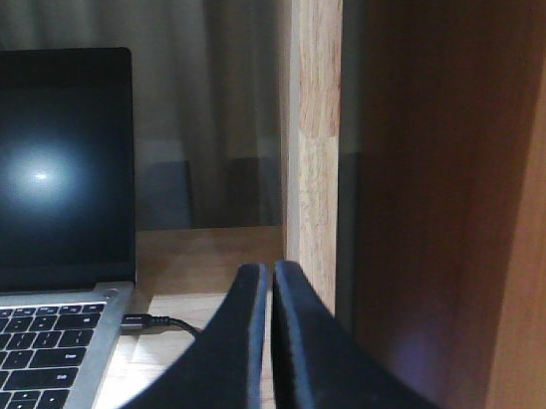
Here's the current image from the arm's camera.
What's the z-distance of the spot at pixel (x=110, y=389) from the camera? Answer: roughly 34.5 centimeters
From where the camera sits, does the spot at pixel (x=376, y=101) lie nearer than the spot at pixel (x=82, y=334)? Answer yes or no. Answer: no
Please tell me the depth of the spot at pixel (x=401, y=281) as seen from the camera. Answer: roughly 58.3 centimeters
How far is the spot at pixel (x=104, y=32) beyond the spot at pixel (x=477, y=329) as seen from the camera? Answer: roughly 12.0 centimeters
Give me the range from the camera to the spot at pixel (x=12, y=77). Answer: roughly 44.4 centimeters
